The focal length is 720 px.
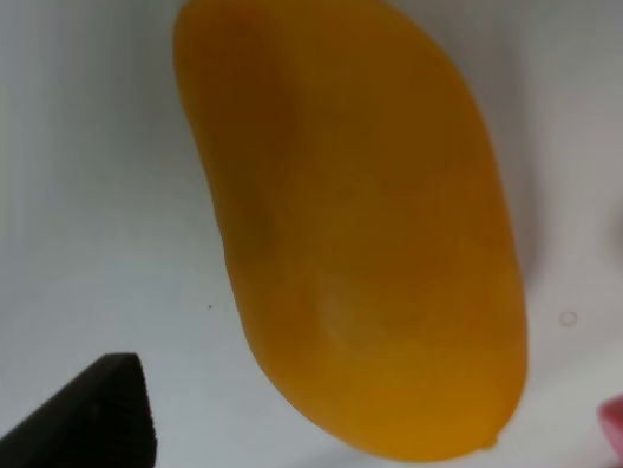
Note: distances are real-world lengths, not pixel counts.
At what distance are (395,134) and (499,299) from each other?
48mm

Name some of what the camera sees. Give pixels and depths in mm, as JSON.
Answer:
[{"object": "orange-yellow mango", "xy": [351, 218], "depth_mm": 160}]

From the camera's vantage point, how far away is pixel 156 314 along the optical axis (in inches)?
8.61

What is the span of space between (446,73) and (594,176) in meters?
0.066

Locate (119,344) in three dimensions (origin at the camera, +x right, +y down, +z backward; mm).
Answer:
(-58, 33, -222)

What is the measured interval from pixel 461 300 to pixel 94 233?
0.105m

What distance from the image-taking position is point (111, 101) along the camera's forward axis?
0.626 ft

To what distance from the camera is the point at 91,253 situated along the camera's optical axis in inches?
8.21

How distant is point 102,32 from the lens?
0.601 feet

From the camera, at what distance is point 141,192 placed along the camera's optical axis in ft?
0.663

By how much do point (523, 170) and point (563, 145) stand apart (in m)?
0.013

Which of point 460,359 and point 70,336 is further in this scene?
point 70,336

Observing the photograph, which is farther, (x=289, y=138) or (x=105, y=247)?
(x=105, y=247)

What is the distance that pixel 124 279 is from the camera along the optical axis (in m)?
0.213

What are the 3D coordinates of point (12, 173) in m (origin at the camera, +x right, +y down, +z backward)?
(-0.080, -0.016, -0.197)

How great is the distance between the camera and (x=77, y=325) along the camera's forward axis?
0.218m

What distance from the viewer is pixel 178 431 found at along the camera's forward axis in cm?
23.8
